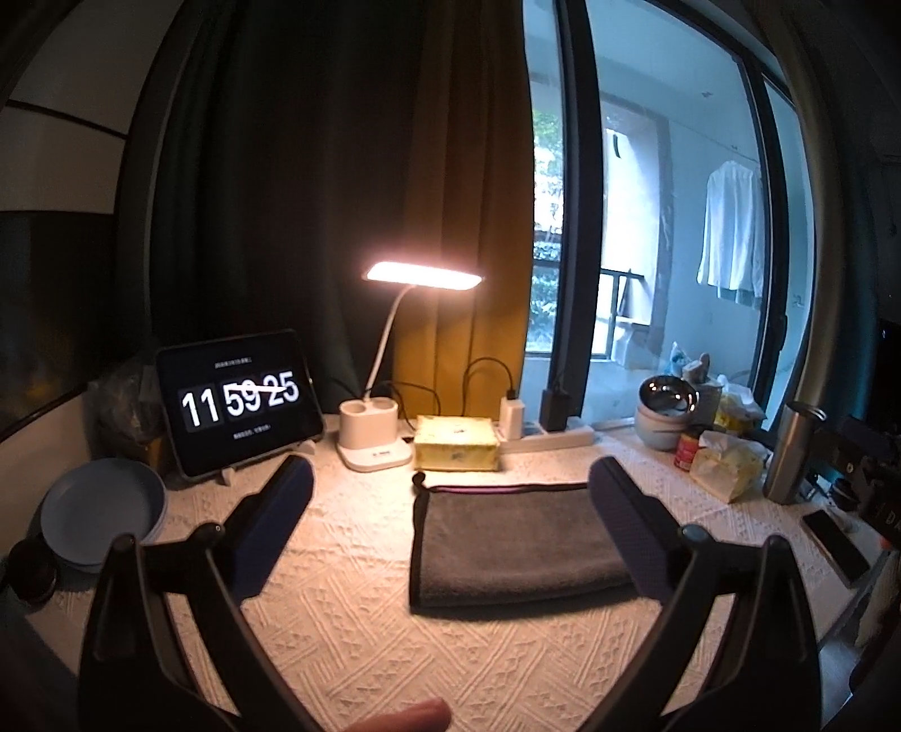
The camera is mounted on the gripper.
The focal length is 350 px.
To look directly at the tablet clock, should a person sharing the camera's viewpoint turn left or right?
Left
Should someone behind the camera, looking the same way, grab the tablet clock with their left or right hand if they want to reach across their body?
Right
